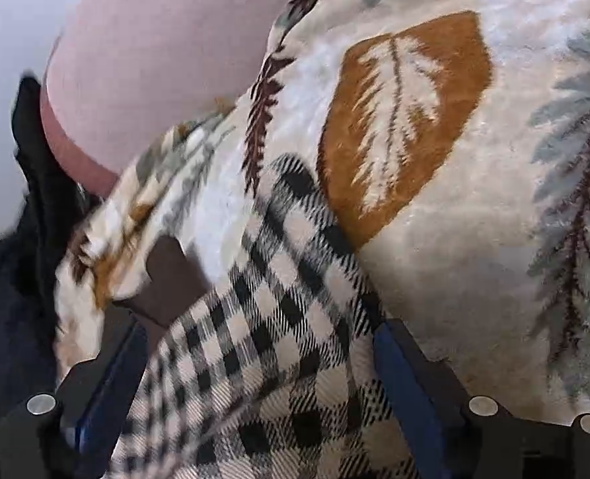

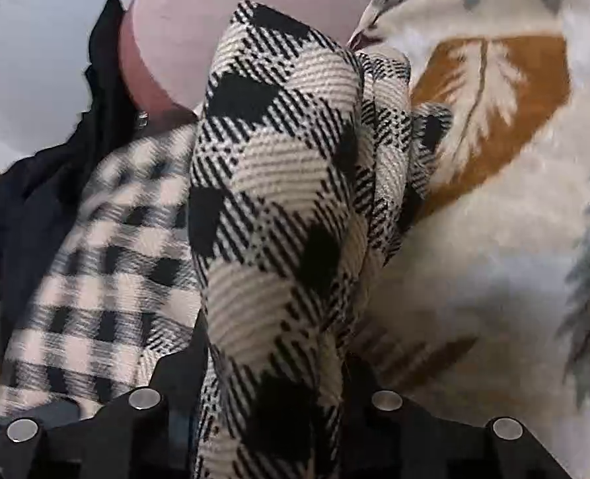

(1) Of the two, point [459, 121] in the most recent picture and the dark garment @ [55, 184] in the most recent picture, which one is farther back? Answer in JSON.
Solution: {"answer": "dark garment @ [55, 184] in the most recent picture"}
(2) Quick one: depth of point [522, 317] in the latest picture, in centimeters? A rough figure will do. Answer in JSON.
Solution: {"answer_cm": 16}
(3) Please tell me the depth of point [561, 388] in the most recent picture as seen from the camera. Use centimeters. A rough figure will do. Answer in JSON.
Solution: {"answer_cm": 13}
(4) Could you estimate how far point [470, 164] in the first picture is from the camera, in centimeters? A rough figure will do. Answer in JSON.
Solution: {"answer_cm": 18}
